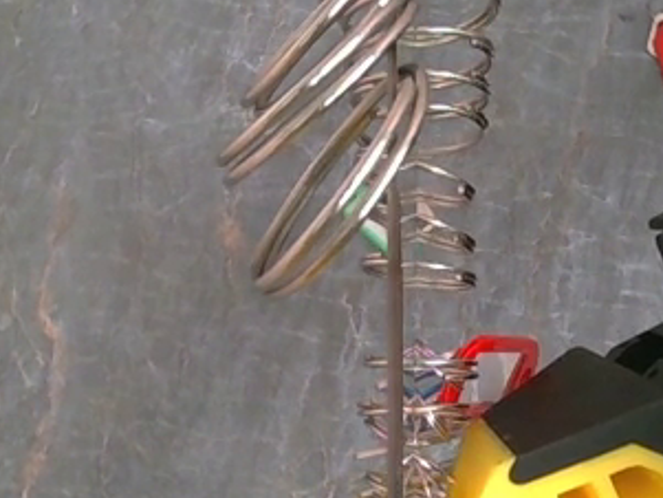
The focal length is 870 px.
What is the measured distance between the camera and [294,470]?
445 mm

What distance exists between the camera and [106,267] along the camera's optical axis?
48.6 centimetres

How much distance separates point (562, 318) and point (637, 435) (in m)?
0.279

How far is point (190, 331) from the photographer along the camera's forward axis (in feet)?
1.541

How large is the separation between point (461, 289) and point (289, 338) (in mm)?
94

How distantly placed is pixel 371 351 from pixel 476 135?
0.406 feet

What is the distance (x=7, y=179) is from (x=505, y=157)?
11.06 inches

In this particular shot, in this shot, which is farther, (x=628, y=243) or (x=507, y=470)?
(x=628, y=243)

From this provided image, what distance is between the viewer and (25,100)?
0.515 metres

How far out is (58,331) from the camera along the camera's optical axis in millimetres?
484

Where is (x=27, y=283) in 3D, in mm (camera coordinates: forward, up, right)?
(493, -20, -169)

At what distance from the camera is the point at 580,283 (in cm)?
43.5

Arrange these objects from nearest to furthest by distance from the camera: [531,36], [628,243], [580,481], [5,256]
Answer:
[580,481], [628,243], [531,36], [5,256]

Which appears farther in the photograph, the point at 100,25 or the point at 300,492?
the point at 100,25

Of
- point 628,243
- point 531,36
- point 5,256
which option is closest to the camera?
point 628,243

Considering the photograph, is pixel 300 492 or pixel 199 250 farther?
pixel 199 250

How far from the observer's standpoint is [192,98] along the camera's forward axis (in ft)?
1.625

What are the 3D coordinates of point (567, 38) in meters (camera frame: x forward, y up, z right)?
(0.461, 0.111, 0.125)

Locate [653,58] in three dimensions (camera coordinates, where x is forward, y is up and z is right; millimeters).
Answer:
(450, 99, 168)

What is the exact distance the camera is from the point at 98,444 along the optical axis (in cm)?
46.8

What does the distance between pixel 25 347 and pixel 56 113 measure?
0.440 ft

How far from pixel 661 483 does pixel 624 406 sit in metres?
0.017

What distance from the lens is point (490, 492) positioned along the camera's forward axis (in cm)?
16.9
